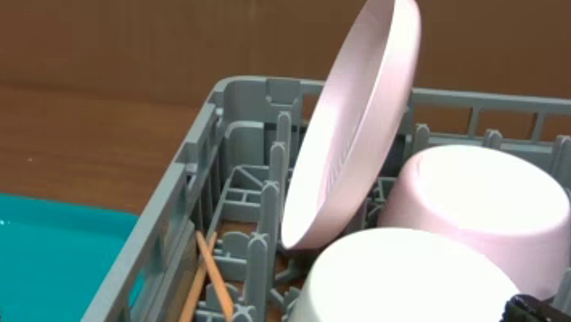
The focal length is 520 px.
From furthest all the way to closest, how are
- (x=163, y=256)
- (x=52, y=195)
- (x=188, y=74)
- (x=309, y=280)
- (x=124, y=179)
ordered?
(x=188, y=74) → (x=124, y=179) → (x=52, y=195) → (x=163, y=256) → (x=309, y=280)

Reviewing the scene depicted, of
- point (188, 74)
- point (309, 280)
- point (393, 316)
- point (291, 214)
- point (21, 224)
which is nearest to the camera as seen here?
point (393, 316)

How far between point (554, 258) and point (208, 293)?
199 mm

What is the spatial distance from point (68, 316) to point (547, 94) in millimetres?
519

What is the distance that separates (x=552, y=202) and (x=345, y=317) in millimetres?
159

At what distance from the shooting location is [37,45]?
25.50 inches

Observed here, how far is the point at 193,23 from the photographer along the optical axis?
0.600m

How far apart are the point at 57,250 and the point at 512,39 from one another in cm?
48.5

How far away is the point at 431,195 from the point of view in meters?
0.315

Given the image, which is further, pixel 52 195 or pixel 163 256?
pixel 52 195

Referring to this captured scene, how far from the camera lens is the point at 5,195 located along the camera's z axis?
419 mm

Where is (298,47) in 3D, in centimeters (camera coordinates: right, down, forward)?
(1.4, -13.0, 59.6)

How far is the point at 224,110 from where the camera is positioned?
1.412 ft

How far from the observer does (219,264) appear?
367mm

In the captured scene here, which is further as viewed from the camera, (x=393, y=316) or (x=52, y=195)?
(x=52, y=195)

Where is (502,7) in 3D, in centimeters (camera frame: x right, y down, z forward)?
(22.2, -15.9, 54.4)

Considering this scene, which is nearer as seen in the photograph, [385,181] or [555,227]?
[555,227]

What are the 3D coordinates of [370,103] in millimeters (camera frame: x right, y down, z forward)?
(42, -29, 267)

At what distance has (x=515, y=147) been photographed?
17.49 inches

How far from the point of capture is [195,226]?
14.01 inches

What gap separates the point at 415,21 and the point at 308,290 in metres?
0.148

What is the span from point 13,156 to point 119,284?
36.3 cm

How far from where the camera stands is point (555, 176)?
0.435m
